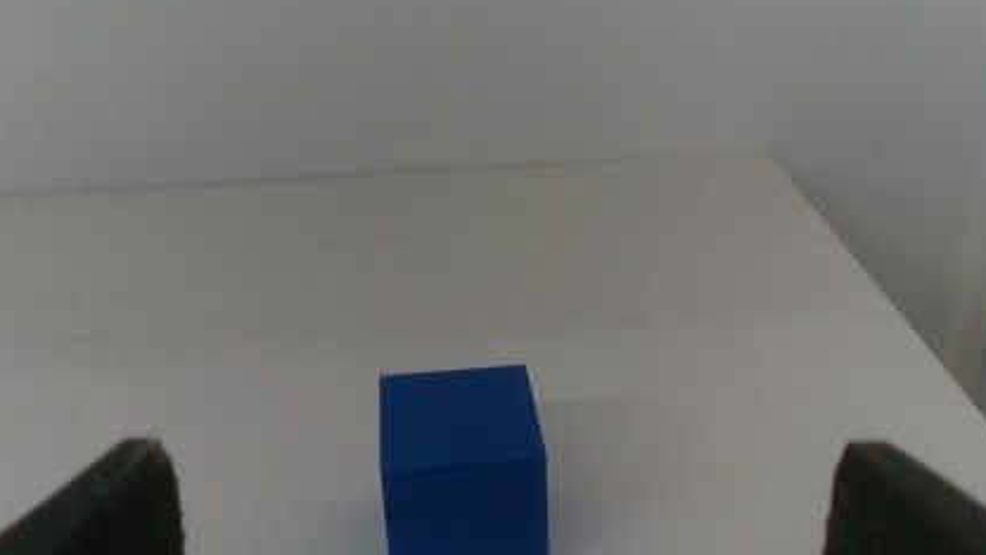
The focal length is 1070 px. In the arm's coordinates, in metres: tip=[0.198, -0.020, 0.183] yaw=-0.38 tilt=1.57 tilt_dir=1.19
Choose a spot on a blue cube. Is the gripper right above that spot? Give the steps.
Blue cube: at (463, 475)
Where the gripper would land: below the picture
Offset right in the picture ~ -0.012 m
Offset up in the picture ~ 0.170 m
Picture right, in the arm's axes = (cos(yaw), sin(yaw)) = (cos(-0.38), sin(-0.38)) = (0.929, -0.371)
Picture up, in the arm's axes = (-sin(yaw), cos(yaw)) = (0.371, 0.929)
Move = offset right * picture right + offset up * picture up = -0.012 * (0.929, -0.371) + 0.170 * (0.371, 0.929) = (0.052, 0.162) m
Target = tip + move = (0.198, -0.020) + (0.052, 0.162) = (0.250, 0.142) m
Length of the move = sqrt(0.052**2 + 0.162**2) = 0.170 m
Lined up (within 0.02 m)? 0.170 >= 0.02, so no
